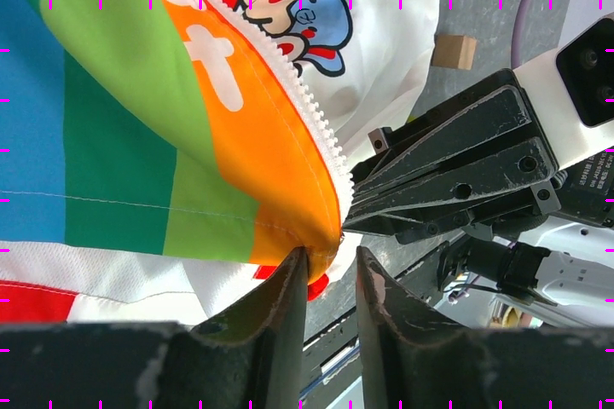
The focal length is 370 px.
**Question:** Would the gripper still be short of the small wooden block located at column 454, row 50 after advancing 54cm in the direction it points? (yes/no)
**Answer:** no

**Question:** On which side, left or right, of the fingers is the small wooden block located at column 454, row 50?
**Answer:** right

